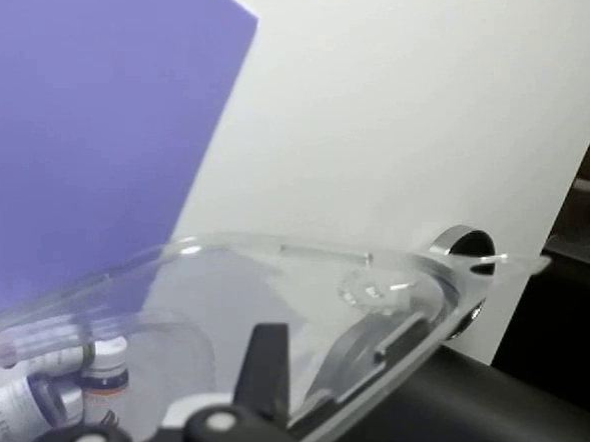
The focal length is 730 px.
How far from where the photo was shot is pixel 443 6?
49.0 centimetres

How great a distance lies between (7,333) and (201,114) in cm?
13.6

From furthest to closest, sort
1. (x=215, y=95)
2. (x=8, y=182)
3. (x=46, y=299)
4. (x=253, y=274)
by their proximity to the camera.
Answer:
(x=253, y=274) → (x=215, y=95) → (x=46, y=299) → (x=8, y=182)

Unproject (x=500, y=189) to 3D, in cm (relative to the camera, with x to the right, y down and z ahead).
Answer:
(17.5, -2.7, 61.7)

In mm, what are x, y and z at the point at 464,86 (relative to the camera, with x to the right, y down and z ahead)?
(123, -98, 533)

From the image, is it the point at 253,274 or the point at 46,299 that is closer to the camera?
the point at 46,299

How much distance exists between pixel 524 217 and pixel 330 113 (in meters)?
0.299

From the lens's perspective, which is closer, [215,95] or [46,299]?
[46,299]

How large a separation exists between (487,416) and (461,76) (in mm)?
241

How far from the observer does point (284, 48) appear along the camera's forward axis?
1.312 ft

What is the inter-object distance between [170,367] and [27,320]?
73 mm

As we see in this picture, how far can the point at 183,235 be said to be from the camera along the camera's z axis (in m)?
0.386

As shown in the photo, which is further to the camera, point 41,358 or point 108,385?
point 108,385

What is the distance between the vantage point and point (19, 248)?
324 mm

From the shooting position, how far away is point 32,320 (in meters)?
0.328

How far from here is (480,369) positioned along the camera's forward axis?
1.631 feet

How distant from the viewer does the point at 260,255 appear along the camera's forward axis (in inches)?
16.49

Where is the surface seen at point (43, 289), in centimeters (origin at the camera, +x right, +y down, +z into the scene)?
(-11.2, 3.1, 33.7)

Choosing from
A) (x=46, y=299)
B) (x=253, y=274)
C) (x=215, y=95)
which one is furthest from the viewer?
(x=253, y=274)

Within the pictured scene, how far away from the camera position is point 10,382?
30.6 centimetres

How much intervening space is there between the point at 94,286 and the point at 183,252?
0.172 ft

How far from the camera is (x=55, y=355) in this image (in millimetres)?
323

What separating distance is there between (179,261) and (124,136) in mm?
74
